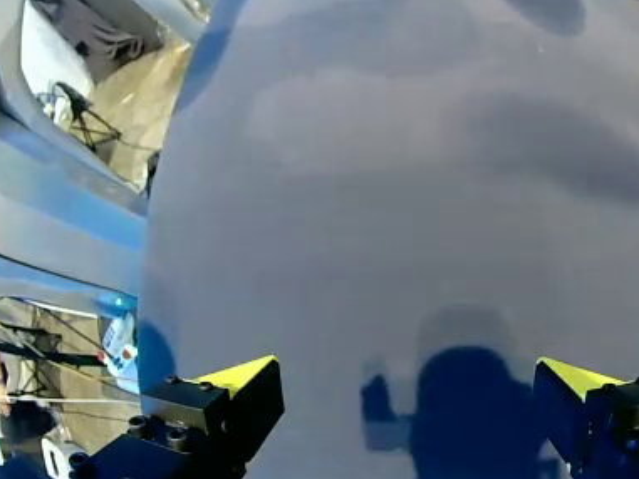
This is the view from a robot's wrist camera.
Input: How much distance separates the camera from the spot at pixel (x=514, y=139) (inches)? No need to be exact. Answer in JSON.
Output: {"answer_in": 10}
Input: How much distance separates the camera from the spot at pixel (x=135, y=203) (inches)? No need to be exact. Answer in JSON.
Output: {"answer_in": 29}
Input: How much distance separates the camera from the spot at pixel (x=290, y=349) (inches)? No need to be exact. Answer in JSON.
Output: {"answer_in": 11}
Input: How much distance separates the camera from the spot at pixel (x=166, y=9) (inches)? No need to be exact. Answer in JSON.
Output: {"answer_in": 51}
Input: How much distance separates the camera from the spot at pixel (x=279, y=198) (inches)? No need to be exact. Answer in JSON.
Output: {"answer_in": 13}
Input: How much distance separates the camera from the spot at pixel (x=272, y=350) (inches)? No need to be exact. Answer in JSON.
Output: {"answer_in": 12}
